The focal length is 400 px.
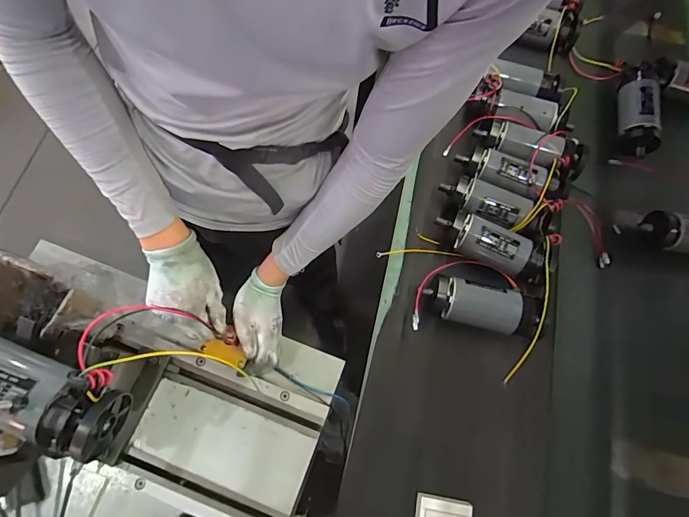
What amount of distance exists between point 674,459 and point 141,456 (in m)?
0.87

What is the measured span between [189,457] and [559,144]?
0.85m

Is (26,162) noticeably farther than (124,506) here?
Yes

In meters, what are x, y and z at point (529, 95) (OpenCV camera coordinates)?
(0.386, -0.339, 0.831)

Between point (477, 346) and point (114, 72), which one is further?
point (477, 346)

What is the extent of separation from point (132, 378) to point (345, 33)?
22.50 inches

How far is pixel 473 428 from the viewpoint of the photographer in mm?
745

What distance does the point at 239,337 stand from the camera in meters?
0.59

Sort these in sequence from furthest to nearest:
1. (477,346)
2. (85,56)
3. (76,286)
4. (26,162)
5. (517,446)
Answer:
(26,162) → (477,346) → (517,446) → (76,286) → (85,56)

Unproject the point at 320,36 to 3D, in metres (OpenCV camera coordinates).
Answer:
(-0.016, -0.153, 0.276)

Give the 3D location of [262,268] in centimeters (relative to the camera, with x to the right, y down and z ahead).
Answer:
(-12.6, 1.5, 61.1)

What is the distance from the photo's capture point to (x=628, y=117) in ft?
2.72

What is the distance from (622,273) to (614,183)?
0.20 m

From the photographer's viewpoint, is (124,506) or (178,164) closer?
(178,164)

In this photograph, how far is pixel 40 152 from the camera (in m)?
1.51

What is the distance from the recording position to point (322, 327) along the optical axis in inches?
56.05

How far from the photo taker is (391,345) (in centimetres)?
73.9

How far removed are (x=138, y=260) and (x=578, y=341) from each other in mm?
1544

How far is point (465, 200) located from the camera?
77.3 cm

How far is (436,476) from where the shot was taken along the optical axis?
664 millimetres

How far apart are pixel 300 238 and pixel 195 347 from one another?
0.29 metres

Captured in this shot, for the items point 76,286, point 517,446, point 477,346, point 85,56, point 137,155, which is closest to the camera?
point 85,56

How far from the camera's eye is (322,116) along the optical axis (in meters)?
0.43
